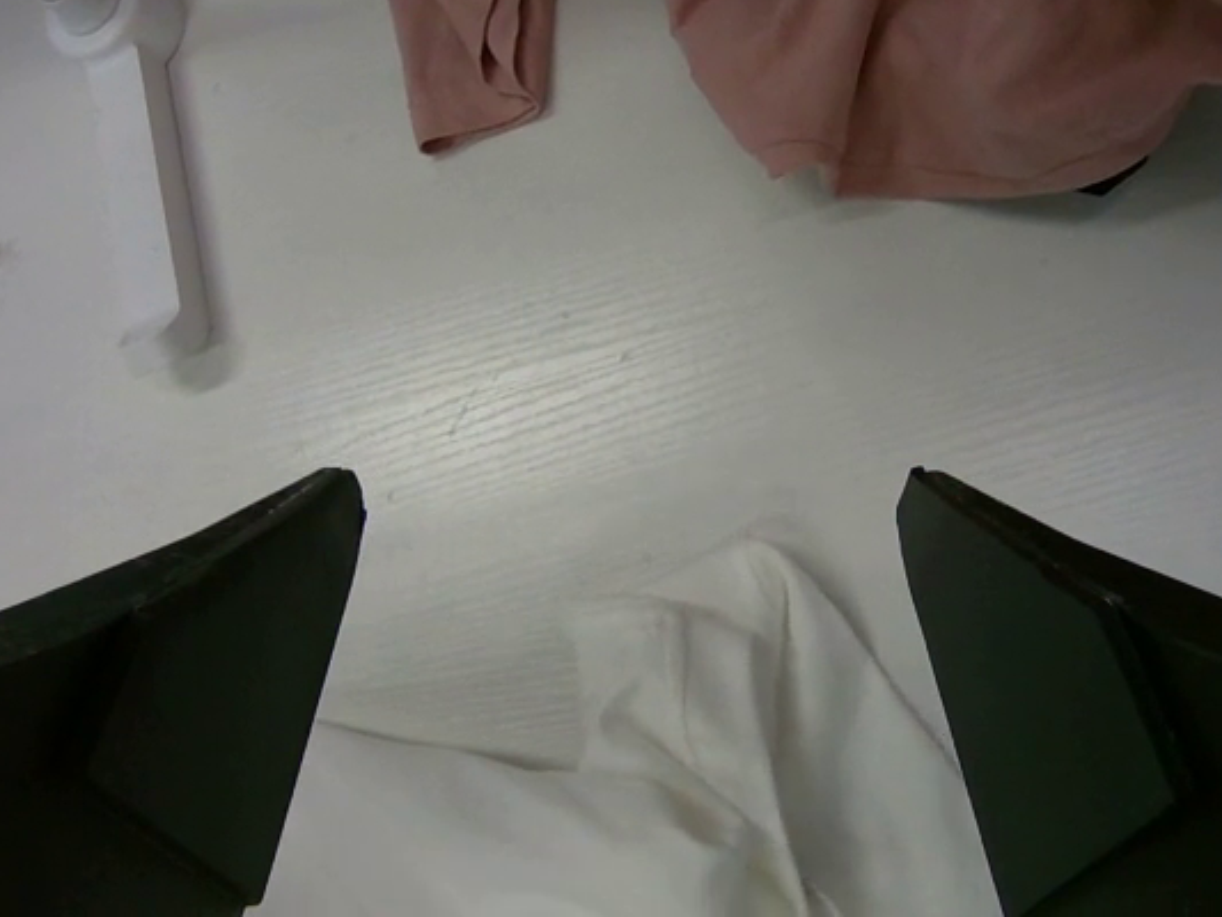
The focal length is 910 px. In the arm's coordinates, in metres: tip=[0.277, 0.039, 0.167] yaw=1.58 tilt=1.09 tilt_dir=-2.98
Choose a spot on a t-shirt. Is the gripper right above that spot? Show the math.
T-shirt: pixel (748, 757)
Going straight down, the gripper lands at: (776, 522)
Gap right in the image ≈ -0.012 m
Gap up in the image ≈ -0.076 m
Image right, in the arm's axes = (cos(yaw), sin(yaw)) = (cos(1.58), sin(1.58)) = (-0.009, 1.000)
Image up, in the arm's axes = (-sin(yaw), cos(yaw)) = (-1.000, -0.009)
Move = gap right × image right + gap up × image up = -0.012 × (-0.009, 1.000) + (-0.076) × (-1.000, -0.009) = (0.076, -0.011) m
New position = tip + move = (0.277, 0.039) + (0.076, -0.011) = (0.353, 0.028) m
Distance to move = √(0.076² + (-0.011)²) = 0.077 m
Lined up (within 0.02 m)? 0.077 ≥ 0.02, so no
